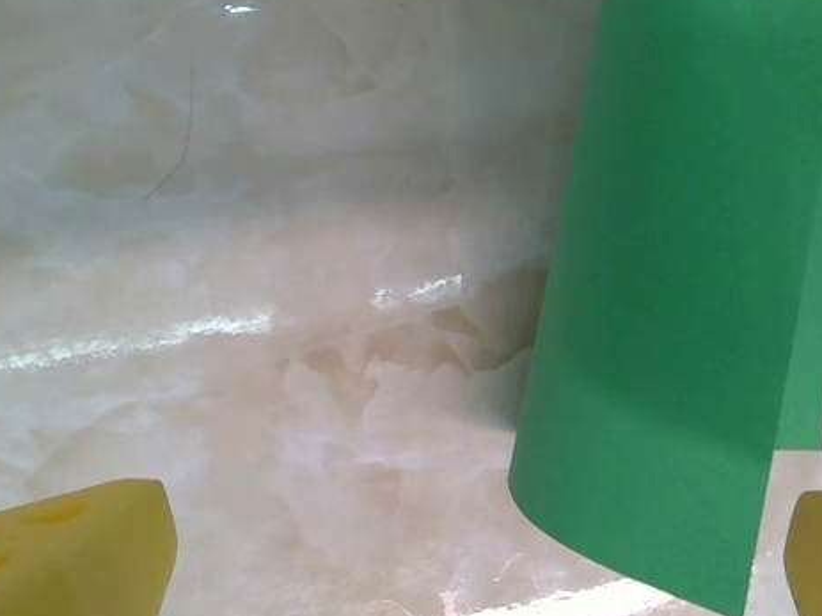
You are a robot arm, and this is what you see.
Query: Say whether the green paper at pixel 711,213 is left of the gripper. Return a boolean.
Result: false
Query: Let me know the depth of the green paper at pixel 711,213. In cm, please. Roughly is fine.
Result: about 11 cm
Query: How far is the green paper at pixel 711,213 displaced vertically from the end effector's aim, in the end effector frame in cm? Roughly is fine.
Result: up 3 cm
